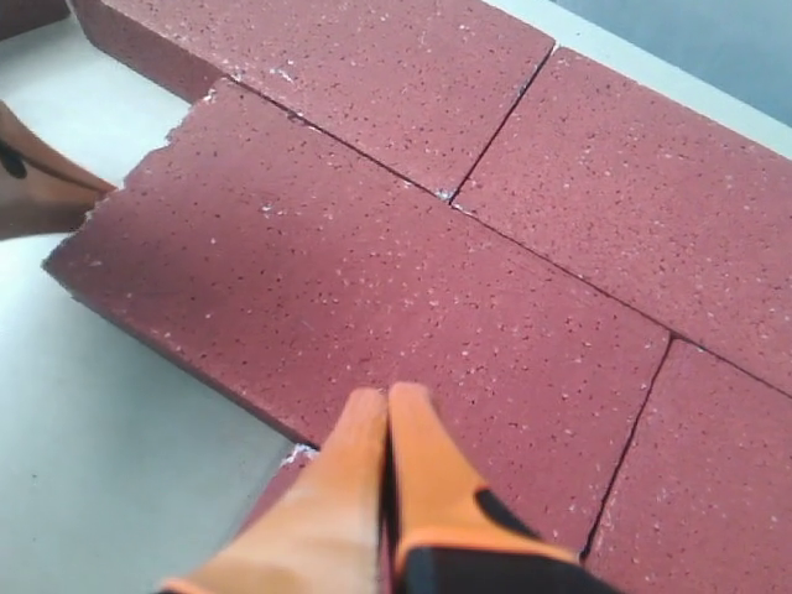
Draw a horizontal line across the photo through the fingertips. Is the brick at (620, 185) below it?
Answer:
No.
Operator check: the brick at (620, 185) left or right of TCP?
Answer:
Right.
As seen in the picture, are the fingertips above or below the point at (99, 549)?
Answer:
Above.
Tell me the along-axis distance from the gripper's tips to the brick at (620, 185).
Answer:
18.1 centimetres.
